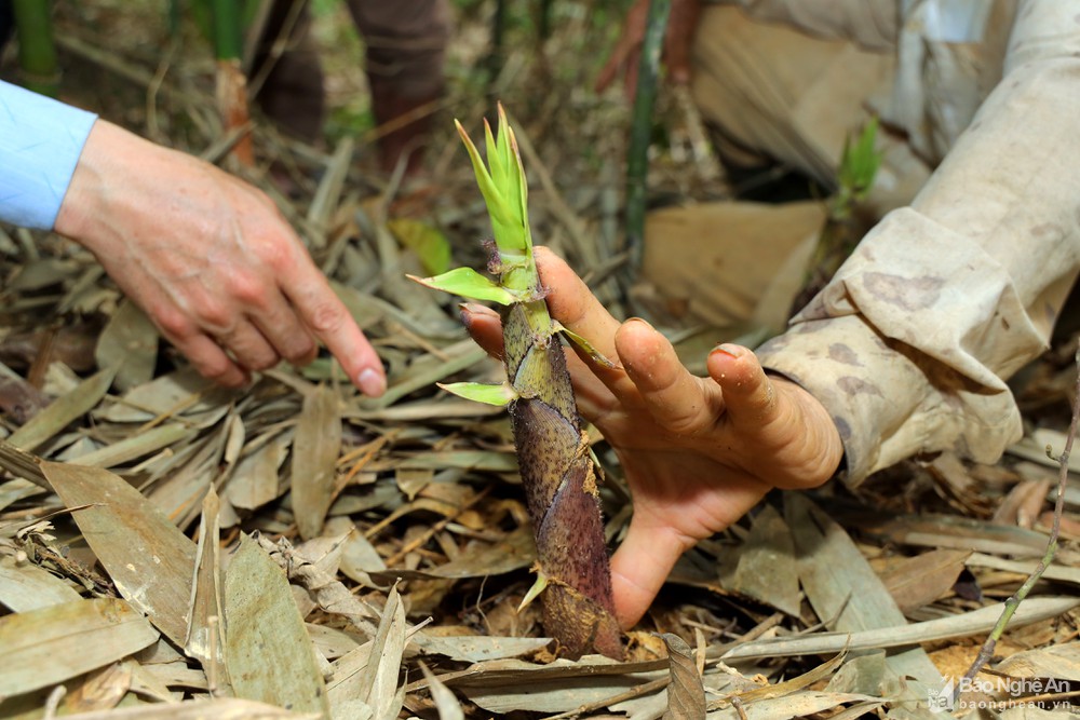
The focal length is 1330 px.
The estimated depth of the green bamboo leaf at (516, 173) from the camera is 55.8 centimetres.
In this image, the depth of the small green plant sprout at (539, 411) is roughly 60.3 centimetres.
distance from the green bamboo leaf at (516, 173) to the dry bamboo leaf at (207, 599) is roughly 25.5 centimetres
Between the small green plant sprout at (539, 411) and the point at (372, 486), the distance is 23.9 centimetres.
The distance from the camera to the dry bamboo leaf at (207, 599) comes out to 63.4 centimetres.
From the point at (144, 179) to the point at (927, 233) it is 42.7 centimetres.
